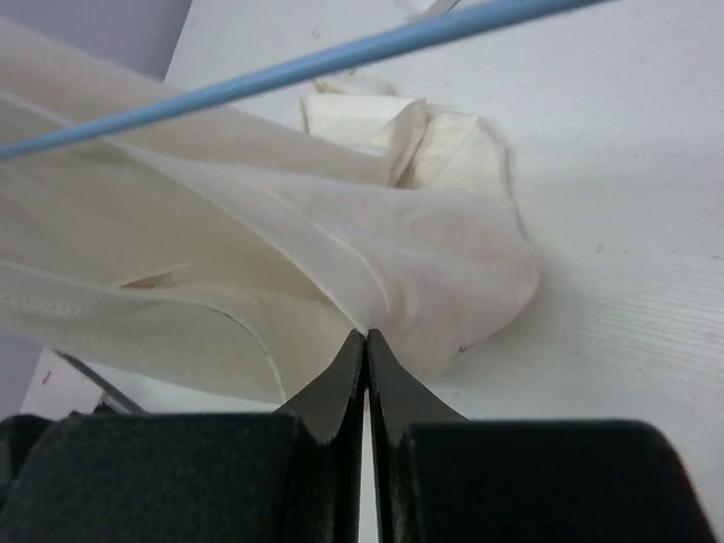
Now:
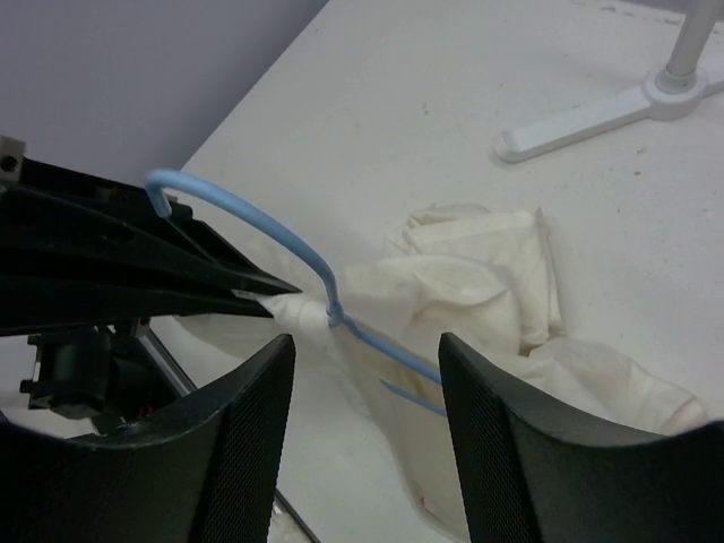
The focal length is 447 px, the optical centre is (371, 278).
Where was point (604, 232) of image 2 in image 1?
[560, 46]
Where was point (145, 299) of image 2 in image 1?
moved
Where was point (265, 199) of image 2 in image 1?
hidden
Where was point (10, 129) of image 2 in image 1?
out of view
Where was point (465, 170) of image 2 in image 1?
[376, 70]
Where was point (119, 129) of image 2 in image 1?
hidden
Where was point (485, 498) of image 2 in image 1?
on the gripper
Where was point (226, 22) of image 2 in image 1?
[99, 55]
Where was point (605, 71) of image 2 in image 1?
out of view
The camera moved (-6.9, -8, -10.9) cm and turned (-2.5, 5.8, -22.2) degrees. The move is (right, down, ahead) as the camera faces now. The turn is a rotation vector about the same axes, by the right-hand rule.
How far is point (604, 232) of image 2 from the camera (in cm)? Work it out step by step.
Same point in image 1: (560, 46)
Lens distortion: small
Corrected for the turn = (560, 46) rotated by (2.5, -5.8, 22.2) degrees = (587, 111)
Disparity in y = 111 − 232 = -121 px
Pixels from centre = 111 − 278 = -167 px
Depth = (focal length × move down − pixels from centre × move ahead) ÷ disparity = (447 × (-8) − (-167) × (-10.9)) ÷ (-121) = (-3576 − 1820.3) ÷ (-121) = -5396.3 ÷ (-121) = 44.6 cm
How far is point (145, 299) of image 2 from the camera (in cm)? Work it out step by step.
Same point in image 1: it moved, so can't triangulate
Depth ≈ 18.6 cm
